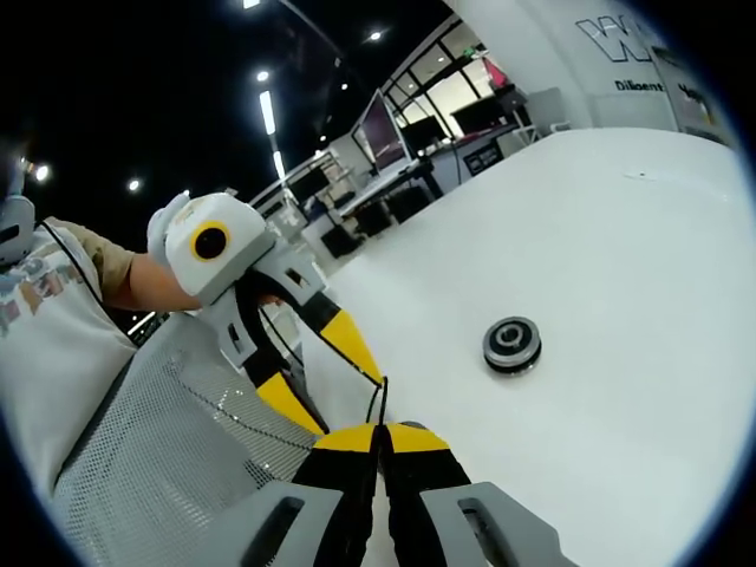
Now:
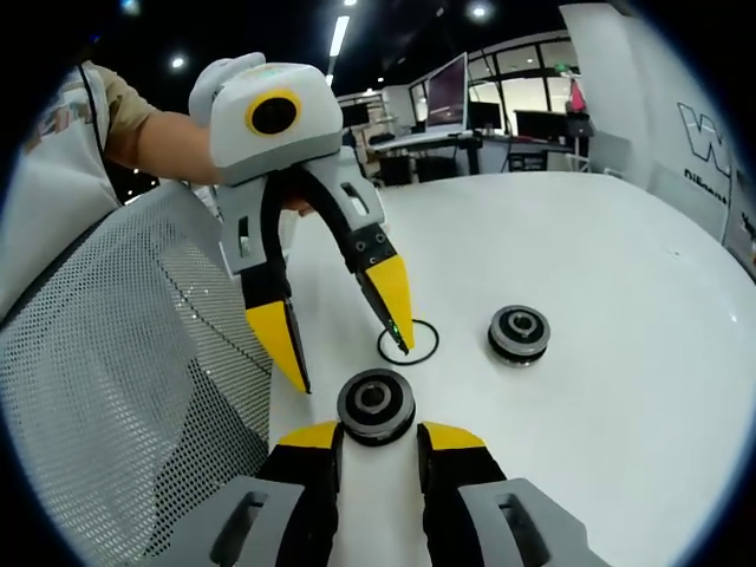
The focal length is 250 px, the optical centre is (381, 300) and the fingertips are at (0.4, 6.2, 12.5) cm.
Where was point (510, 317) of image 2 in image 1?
[497, 334]
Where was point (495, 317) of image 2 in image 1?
[485, 338]
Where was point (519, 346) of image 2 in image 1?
[512, 358]
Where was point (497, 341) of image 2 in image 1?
[492, 361]
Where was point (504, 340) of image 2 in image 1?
[497, 358]
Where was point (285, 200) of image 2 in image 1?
[258, 298]
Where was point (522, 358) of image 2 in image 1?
[519, 367]
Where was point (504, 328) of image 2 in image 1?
[495, 347]
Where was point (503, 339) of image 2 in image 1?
[496, 357]
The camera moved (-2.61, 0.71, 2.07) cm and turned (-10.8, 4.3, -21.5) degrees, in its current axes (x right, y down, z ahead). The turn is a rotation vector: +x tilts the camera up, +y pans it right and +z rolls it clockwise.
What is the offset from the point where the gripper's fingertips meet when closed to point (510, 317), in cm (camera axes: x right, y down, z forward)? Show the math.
In image 1: (497, 334)
Lens distortion: too large to triangulate
Depth ≈ 14.8 cm
Right of the camera ≈ 8.5 cm
Down from the camera ≈ 1.1 cm
Offset = (right, down, depth) − fingertips = (8.5, 1.1, 14.8) − (0.4, 6.2, 12.5) = (8.1, -5.1, 2.3) cm
Between the fingers? no
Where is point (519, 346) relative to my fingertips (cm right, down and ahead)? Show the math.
In image 1: (512, 358)
Lens distortion: too large to triangulate
Depth ≈ 13.3 cm
Right of the camera ≈ 8.4 cm
Down from the camera ≈ 2.8 cm
Offset = (right, down, depth) − fingertips = (8.4, 2.8, 13.3) − (0.4, 6.2, 12.5) = (8.0, -3.4, 0.8) cm
Between the fingers? no
